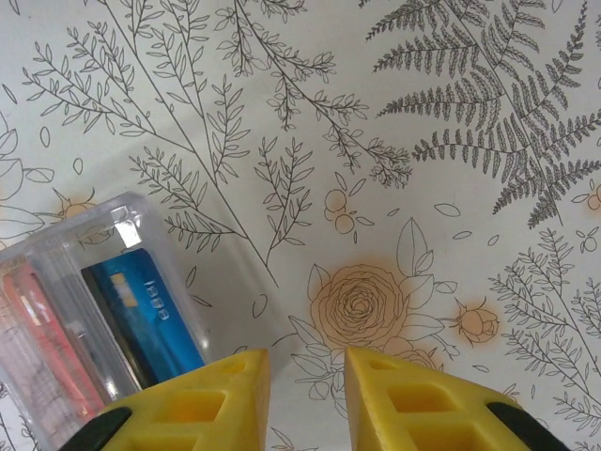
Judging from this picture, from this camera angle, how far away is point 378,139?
0.502 ft

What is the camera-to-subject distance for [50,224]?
142 mm

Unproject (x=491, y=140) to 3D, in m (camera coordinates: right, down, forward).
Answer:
(0.082, -0.037, 0.159)

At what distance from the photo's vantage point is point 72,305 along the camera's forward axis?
0.376 feet

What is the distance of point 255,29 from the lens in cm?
14.2

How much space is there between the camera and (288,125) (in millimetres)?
148

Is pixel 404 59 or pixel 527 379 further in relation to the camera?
pixel 527 379

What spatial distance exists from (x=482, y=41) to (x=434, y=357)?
0.140 meters

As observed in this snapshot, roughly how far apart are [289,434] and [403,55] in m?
0.171

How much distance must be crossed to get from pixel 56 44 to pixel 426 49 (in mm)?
144

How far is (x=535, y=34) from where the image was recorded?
0.155 metres

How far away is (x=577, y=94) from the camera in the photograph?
0.527ft

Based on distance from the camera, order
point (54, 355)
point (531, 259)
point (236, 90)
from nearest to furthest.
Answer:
point (54, 355)
point (236, 90)
point (531, 259)

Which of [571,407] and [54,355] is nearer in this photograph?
[54,355]

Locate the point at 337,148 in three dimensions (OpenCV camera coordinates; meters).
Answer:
(0.014, -0.031, 0.151)

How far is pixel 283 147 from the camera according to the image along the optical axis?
0.149 metres

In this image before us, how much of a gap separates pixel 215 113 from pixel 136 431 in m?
0.116

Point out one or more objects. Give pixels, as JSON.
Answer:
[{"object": "clear tray", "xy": [122, 229]}, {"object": "credit cards", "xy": [140, 309]}]
